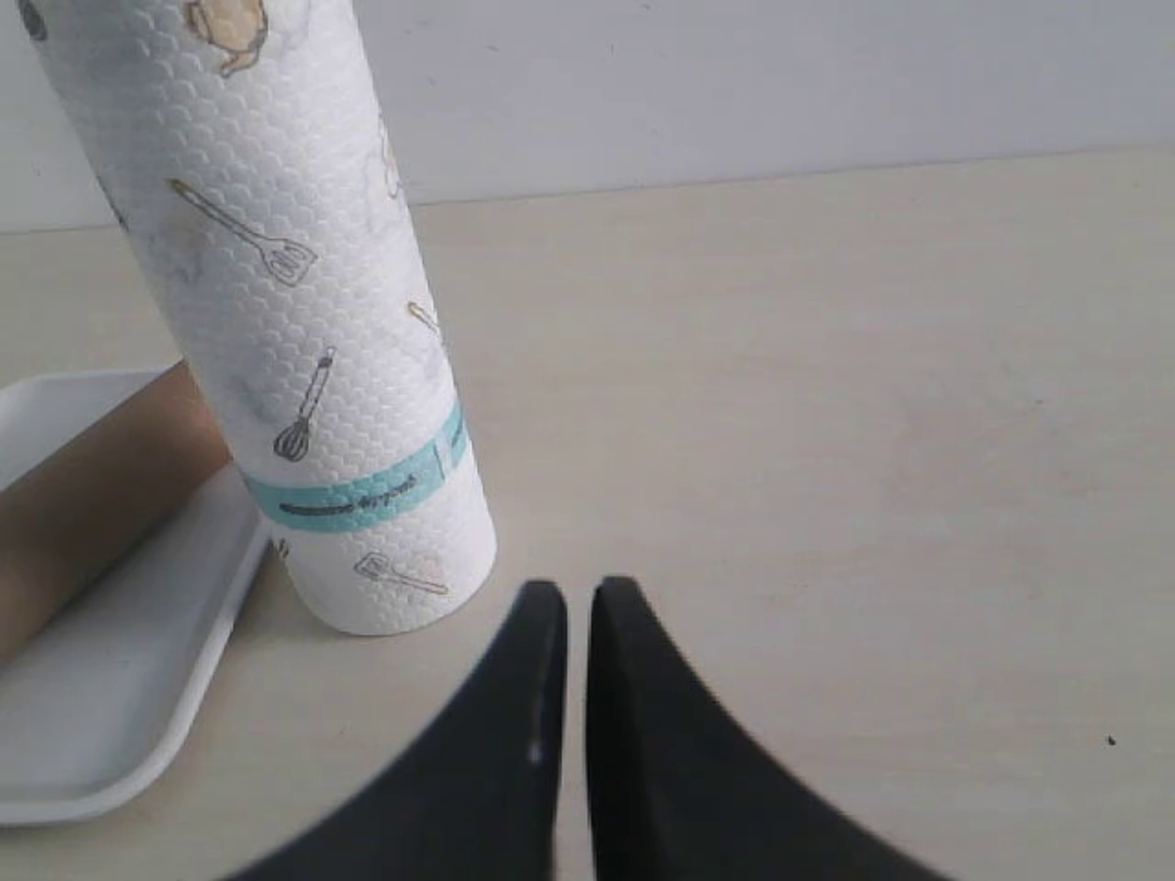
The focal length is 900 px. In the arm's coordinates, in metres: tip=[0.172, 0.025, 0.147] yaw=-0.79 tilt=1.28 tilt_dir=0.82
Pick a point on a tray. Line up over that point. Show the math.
Tray: at (103, 692)
Where the gripper would land: below the image
Error right in the image ~ -0.197 m
Error up in the image ~ 0.126 m
Image right, in the arm's axes = (cos(yaw), sin(yaw)) = (cos(-0.79), sin(-0.79)) = (0.704, -0.710)
Image up, in the arm's axes = (-sin(yaw), cos(yaw)) = (0.710, 0.704)
Move = error right * image right + error up * image up = -0.197 * (0.704, -0.710) + 0.126 * (0.710, 0.704) = (-0.049, 0.229) m
Goal = tip + move = (0.172, 0.025) + (-0.049, 0.229) = (0.123, 0.254) m
Distance to move = sqrt((-0.049)**2 + 0.229**2) = 0.234 m
Already lined up (within 0.02 m)? 0.234 >= 0.02, so no
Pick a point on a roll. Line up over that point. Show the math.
Roll: at (226, 118)
Where the gripper would land: below the image
Error right in the image ~ -0.086 m
Error up in the image ~ 0.147 m
Image right, in the arm's axes = (cos(yaw), sin(yaw)) = (cos(-0.79), sin(-0.79)) = (0.704, -0.710)
Image up, in the arm's axes = (-sin(yaw), cos(yaw)) = (0.710, 0.704)
Move = error right * image right + error up * image up = -0.086 * (0.704, -0.710) + 0.147 * (0.710, 0.704) = (0.044, 0.165) m
Goal = tip + move = (0.172, 0.025) + (0.044, 0.165) = (0.216, 0.190) m
Distance to move = sqrt(0.044**2 + 0.165**2) = 0.171 m
Already lined up (within 0.02 m)? 0.171 >= 0.02, so no
